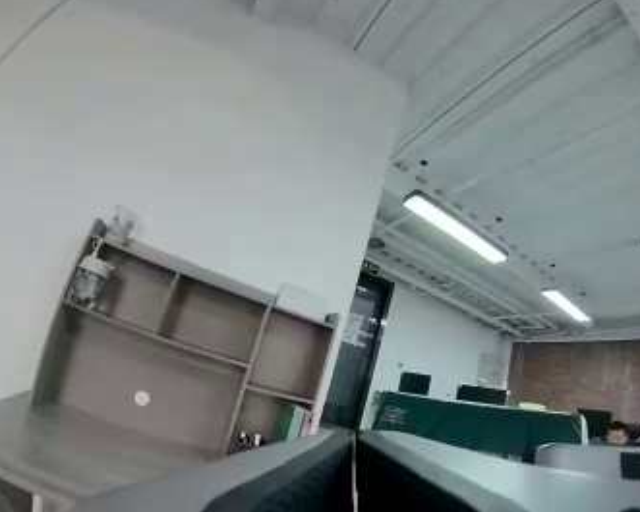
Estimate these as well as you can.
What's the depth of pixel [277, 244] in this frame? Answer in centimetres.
Looks like 117.0 centimetres.
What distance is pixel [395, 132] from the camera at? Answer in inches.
The depth is 63.3 inches.
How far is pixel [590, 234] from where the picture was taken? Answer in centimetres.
It's roughly 228.3 centimetres from the lens.
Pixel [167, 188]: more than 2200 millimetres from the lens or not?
Nope.
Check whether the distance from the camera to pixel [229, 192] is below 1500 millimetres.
Yep.
